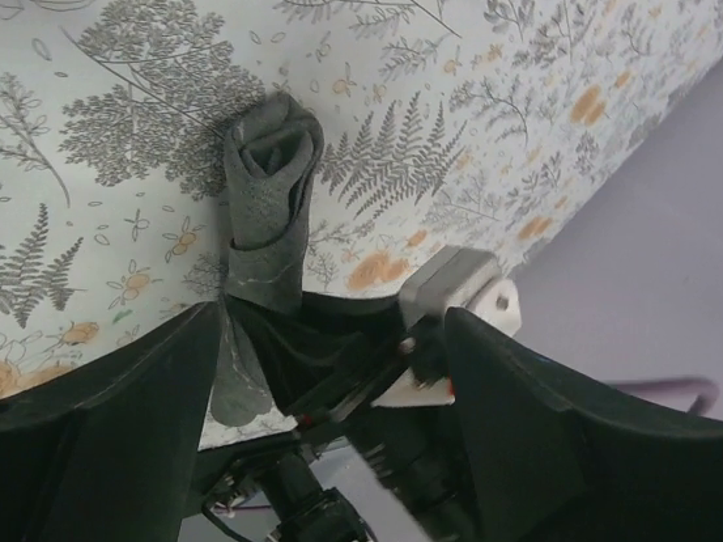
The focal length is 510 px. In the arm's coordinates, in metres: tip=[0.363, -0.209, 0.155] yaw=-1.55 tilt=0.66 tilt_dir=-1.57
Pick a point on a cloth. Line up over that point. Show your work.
Cloth: pixel (273, 147)
Where the gripper would land: (137, 100)
Offset right in the image ≈ 0.051 m
Offset up in the image ≈ -0.038 m
Image right, in the arm's axes = (cos(yaw), sin(yaw)) = (cos(-1.55), sin(-1.55)) = (0.021, -1.000)
Image up, in the arm's axes = (-sin(yaw), cos(yaw)) = (1.000, 0.021)
Move = offset right × image right + offset up × image up = 0.051 × (0.021, -1.000) + (-0.038) × (1.000, 0.021) = (-0.037, -0.052) m
New position = tip + move = (0.363, -0.209) + (-0.037, -0.052) = (0.326, -0.261) m
Distance to move = √((-0.037)² + (-0.052)²) = 0.064 m
Lined up already (within 0.02 m)? 0.064 ≥ 0.02, so no
